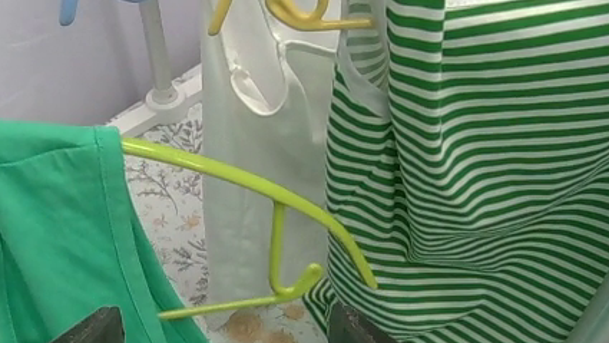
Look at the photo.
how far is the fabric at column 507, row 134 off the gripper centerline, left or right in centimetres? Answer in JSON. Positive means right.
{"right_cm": 15}
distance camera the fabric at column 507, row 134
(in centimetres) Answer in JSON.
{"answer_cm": 30}
